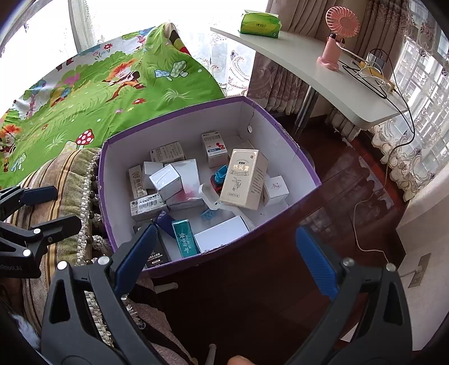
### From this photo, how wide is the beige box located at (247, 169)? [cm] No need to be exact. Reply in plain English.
The breadth of the beige box located at (247, 169) is about 6 cm.

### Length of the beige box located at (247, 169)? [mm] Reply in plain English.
The maximum extent of the beige box located at (247, 169) is roughly 96 mm.

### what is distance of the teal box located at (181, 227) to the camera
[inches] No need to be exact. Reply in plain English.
The depth of the teal box located at (181, 227) is 10 in.

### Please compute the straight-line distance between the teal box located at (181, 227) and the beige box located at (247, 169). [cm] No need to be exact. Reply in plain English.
The Euclidean distance from the teal box located at (181, 227) to the beige box located at (247, 169) measures 14 cm.

